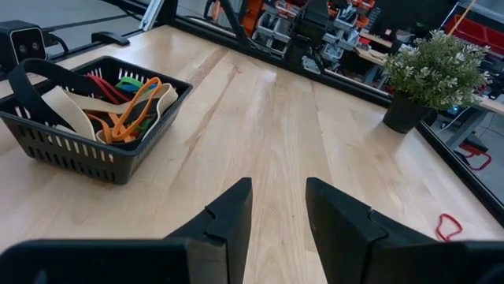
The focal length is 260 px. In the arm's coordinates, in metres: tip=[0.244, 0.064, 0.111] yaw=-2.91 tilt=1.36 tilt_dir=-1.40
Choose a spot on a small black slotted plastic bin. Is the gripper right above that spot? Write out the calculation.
Small black slotted plastic bin: at (109, 164)
Going straight down, the gripper lands: below the picture
Offset right in the picture ≈ -0.108 m
Offset up in the picture ≈ 0.084 m
Picture right, in the arm's axes = (cos(yaw), sin(yaw)) = (cos(-2.91), sin(-2.91)) = (-0.973, -0.230)
Picture up, in the arm's axes = (-sin(yaw), cos(yaw)) = (0.230, -0.973)
Move = offset right · picture right + offset up · picture up = -0.108 · (-0.973, -0.230) + 0.084 · (0.230, -0.973) = (0.124, -0.057) m
Goal = tip + move = (0.244, 0.064) + (0.124, -0.057) = (0.368, 0.007) m
Distance to move = √(0.124² + (-0.057)²) = 0.136 m
Lined up (within 0.02 m)? 0.136 ≥ 0.02, so no
